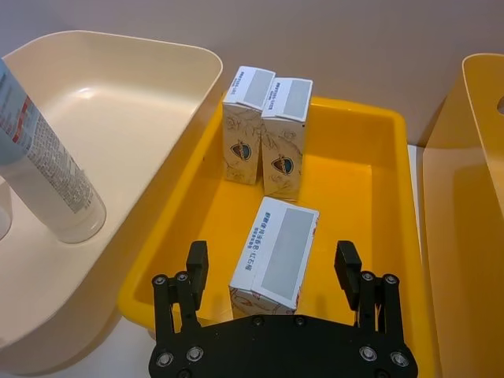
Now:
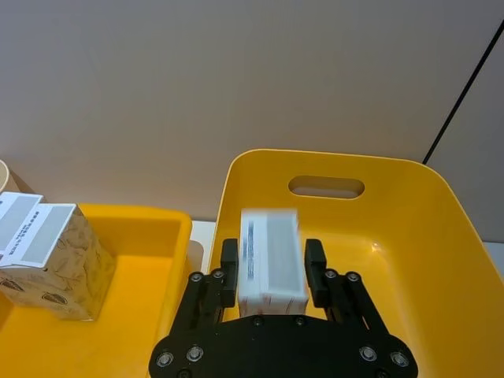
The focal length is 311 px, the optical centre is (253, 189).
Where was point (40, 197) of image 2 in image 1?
[274, 73]
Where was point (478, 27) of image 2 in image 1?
out of view
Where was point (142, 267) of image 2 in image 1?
[329, 168]
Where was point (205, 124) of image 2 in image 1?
[439, 20]
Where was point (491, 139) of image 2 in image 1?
out of view
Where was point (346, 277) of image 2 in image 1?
on the gripper
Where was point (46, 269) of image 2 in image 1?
[304, 124]
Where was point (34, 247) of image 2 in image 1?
[289, 106]
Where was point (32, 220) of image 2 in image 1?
[276, 88]
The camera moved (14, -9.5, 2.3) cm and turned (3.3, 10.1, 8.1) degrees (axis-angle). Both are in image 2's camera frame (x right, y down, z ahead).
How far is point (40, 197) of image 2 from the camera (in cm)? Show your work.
Same point in image 1: (274, 73)
Lens distortion: small
With the camera's turn undone = (274, 73) rotated by (-3.3, -10.1, -8.1) degrees = (204, 94)
Parallax in x = 204 − 40 = 164 px
Pixels from centre = 204 − 253 = -49 px
Depth = (focal length × move right − pixels from centre × move ahead) ÷ parallax = (311 × 14 − (-49) × 2.3) ÷ 164 = (4354 − (-112.7)) ÷ 164 = 4466.7 ÷ 164 = 27.2 cm
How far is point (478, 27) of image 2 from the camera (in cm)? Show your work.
Same point in image 1: out of view, so can't triangulate
Depth by eye ≈ 21.5 cm
